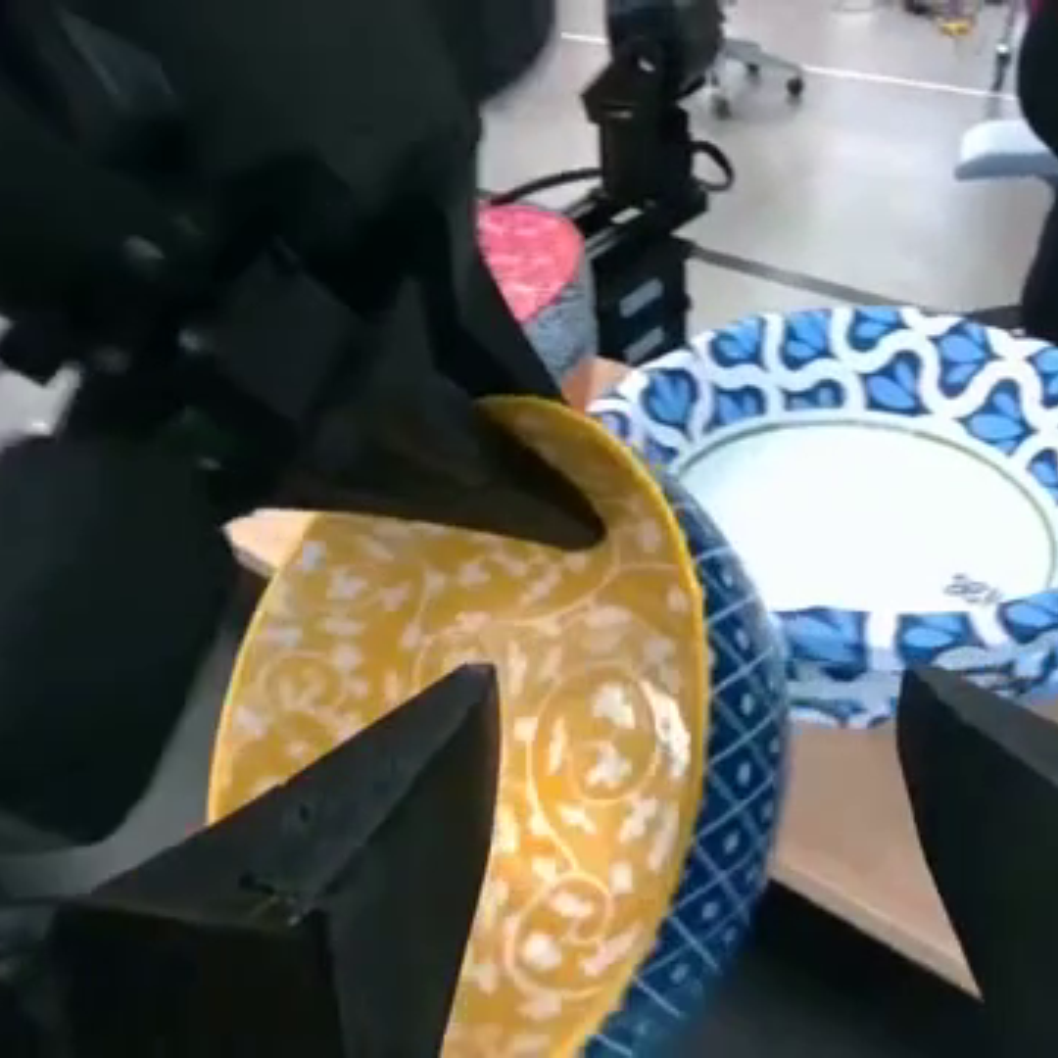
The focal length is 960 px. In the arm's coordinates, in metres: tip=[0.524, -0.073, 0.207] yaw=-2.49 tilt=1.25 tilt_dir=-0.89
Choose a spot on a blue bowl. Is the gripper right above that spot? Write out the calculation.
Blue bowl: at (730, 862)
Going straight down, the gripper lands at: (719, 878)
Error right in the picture ~ 0.002 m
Error up in the picture ~ 0.005 m
Picture right, in the arm's axes = (cos(yaw), sin(yaw)) = (cos(-2.49), sin(-2.49)) = (-0.795, -0.606)
Picture up, in the arm's axes = (-sin(yaw), cos(yaw)) = (0.606, -0.795)
Move = error right * picture right + error up * picture up = 0.002 * (-0.795, -0.606) + 0.005 * (0.606, -0.795) = (0.001, -0.005) m
New position = tip + move = (0.524, -0.073) + (0.001, -0.005) = (0.525, -0.078) m
Length of the move = sqrt(0.001**2 + (-0.005)**2) = 0.005 m
Lined up (within 0.02 m)? 0.005 < 0.02, so yes
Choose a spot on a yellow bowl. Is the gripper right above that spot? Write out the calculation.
Yellow bowl: at (404, 601)
Going straight down, the gripper lands at: (719, 878)
Error right in the picture ~ -0.061 m
Error up in the picture ~ 0.078 m
Picture right, in the arm's axes = (cos(yaw), sin(yaw)) = (cos(-2.49), sin(-2.49)) = (-0.795, -0.606)
Picture up, in the arm's axes = (-sin(yaw), cos(yaw)) = (0.606, -0.795)
Move = error right * picture right + error up * picture up = -0.061 * (-0.795, -0.606) + 0.078 * (0.606, -0.795) = (0.096, -0.025) m
New position = tip + move = (0.524, -0.073) + (0.096, -0.025) = (0.620, -0.098) m
Length of the move = sqrt(0.096**2 + (-0.025)**2) = 0.099 m
Lined up (within 0.02 m)? 0.099 >= 0.02, so no
